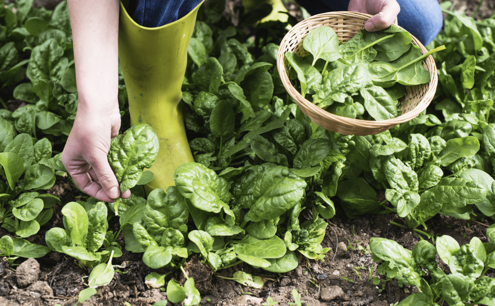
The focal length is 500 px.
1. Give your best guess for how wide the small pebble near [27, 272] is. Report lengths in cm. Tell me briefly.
3.5 centimetres, roughly.
